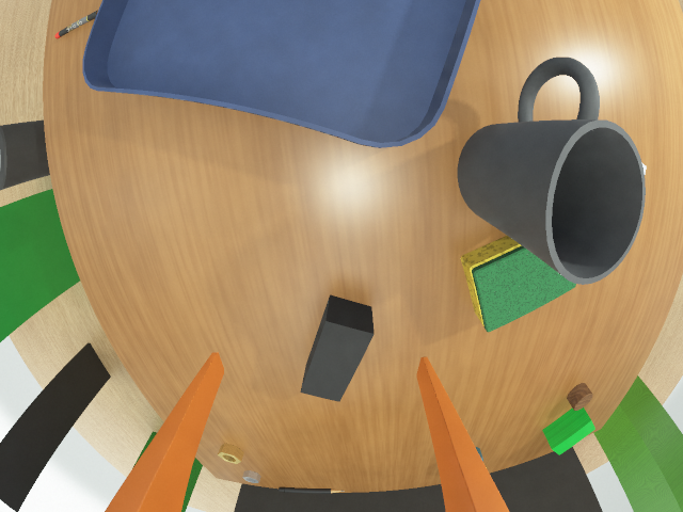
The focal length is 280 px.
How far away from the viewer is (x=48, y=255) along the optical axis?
0.83 m

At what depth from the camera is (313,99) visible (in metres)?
0.15

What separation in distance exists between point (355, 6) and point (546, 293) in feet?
0.78

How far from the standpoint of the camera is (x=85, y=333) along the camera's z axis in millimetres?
1238

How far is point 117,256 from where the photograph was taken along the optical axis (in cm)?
20.2

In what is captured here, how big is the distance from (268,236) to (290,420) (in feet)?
0.71

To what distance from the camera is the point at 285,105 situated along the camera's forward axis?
152 millimetres

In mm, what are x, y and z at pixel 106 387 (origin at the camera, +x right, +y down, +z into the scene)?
(-1864, 1044, 1465)

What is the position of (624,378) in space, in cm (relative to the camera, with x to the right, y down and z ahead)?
(46.7, 20.1, 25.3)

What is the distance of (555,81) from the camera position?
0.13 m

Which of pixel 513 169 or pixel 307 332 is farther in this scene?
pixel 307 332

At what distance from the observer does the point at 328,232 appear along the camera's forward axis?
18.6 cm

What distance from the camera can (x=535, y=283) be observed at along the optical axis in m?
0.16

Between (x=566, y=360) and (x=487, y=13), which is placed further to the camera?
(x=566, y=360)

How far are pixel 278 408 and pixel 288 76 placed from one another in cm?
30.0

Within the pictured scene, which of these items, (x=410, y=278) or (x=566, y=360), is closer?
(x=410, y=278)

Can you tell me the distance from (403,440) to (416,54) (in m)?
0.38
